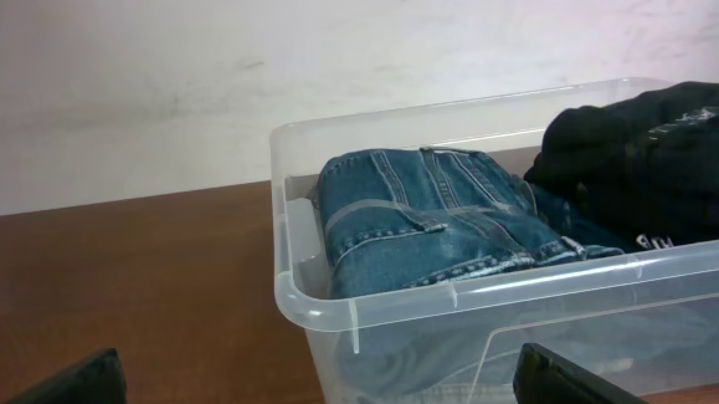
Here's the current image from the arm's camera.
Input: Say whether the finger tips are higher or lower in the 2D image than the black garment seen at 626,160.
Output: Lower
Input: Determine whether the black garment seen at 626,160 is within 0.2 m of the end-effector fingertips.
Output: No
